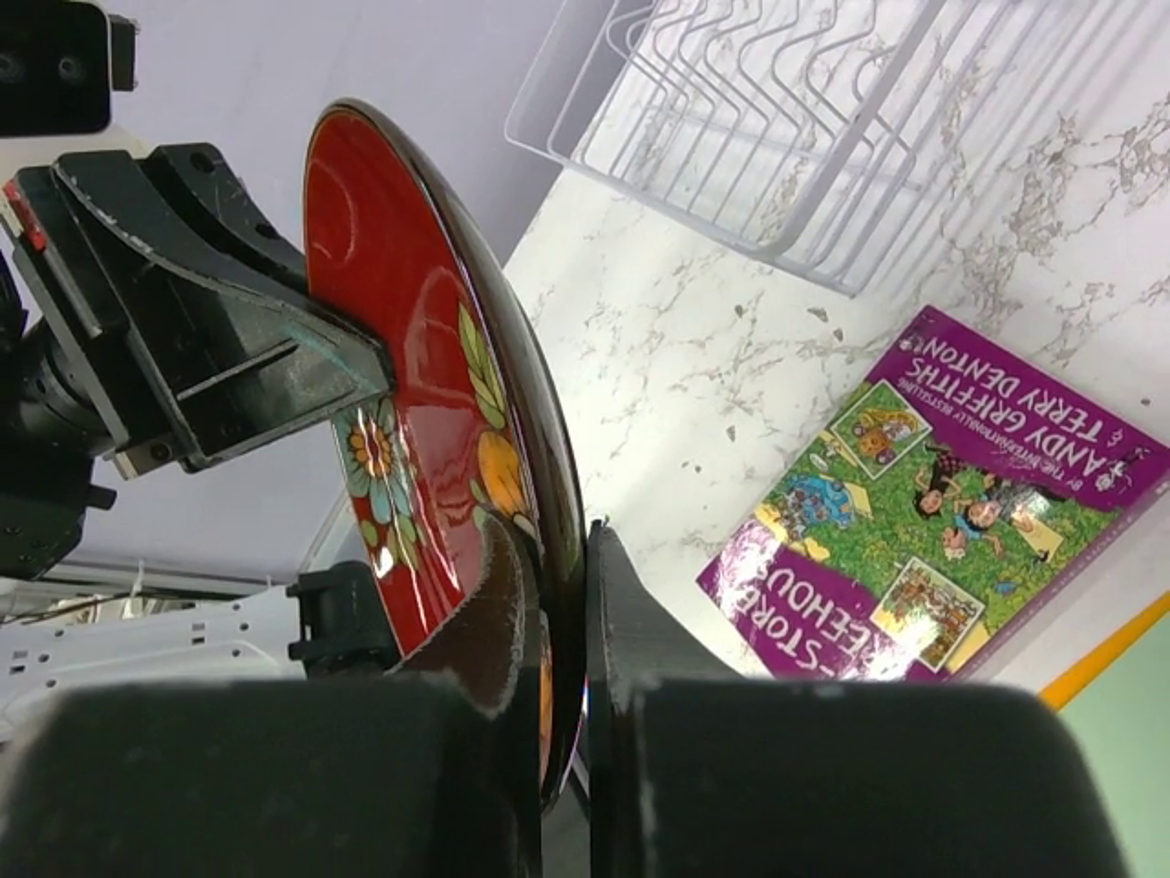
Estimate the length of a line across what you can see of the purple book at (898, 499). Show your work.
Actual size ≈ 12.9 cm
Edge pixels: (820, 434), (1034, 614)
Apparent size = √((1034 - 820)² + (614 - 434)²) = 280 px
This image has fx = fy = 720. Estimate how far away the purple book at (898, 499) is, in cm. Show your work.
Depth = focal length · actual size / apparent size = 720 · 12.9 / 280 = 33.2 cm
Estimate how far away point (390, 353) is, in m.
0.191
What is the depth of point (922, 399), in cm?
35.0
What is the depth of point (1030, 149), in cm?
36.5
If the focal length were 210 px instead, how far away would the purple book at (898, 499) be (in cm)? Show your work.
Depth = focal length · actual size / apparent size = 210 · 12.9 / 280 = 9.7 cm
